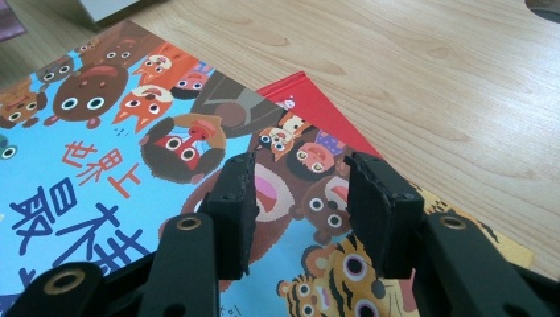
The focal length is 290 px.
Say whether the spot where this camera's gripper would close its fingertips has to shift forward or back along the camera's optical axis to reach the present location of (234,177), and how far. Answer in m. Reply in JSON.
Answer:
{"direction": "back", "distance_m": 0.032}

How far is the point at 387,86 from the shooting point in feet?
0.601

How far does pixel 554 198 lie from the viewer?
0.137 metres

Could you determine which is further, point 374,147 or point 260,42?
point 260,42

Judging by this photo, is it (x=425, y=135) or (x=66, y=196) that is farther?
(x=425, y=135)

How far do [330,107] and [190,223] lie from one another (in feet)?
0.377

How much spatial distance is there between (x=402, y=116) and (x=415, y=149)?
24 mm

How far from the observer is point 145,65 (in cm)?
17.7

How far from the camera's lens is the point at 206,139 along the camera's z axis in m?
0.142

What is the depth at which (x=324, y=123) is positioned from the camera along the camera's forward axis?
15.6 cm

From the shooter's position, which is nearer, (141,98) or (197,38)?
(141,98)

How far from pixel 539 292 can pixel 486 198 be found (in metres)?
0.094

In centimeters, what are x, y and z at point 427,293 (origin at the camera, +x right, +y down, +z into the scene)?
(3.3, 3.0, 6.3)

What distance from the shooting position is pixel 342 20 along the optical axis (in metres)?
0.224

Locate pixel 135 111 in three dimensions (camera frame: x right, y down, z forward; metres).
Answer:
(-0.079, -0.025, 0.156)

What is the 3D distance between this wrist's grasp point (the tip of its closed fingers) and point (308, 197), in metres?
0.014

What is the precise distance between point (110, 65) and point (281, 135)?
124mm

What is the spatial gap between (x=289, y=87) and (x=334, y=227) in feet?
0.302

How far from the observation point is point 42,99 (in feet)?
0.546

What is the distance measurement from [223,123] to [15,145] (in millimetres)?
110

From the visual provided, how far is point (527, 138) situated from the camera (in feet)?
0.513

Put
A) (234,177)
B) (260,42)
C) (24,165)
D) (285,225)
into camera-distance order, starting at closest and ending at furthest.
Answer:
(234,177) → (285,225) → (24,165) → (260,42)

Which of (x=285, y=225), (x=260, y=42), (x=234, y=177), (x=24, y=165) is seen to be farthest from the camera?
(x=260, y=42)

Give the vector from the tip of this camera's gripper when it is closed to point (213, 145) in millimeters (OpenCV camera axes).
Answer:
(-41, -13, 28)

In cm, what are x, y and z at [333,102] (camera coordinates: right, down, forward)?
(3.4, -3.5, 17.9)

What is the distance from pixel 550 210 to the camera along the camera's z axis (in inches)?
5.28

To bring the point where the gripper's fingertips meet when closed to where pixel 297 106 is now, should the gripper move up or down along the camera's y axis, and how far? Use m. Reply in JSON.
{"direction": "up", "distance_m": 0.036}
